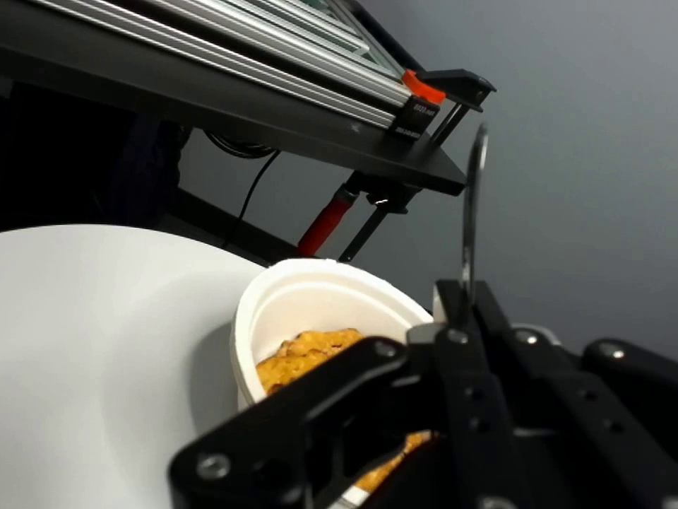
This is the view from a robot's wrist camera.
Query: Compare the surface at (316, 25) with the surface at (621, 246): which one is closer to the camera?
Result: The surface at (316, 25)
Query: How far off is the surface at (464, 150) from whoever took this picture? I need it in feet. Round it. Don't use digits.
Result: Five feet
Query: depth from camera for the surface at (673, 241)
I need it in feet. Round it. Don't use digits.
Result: Five feet
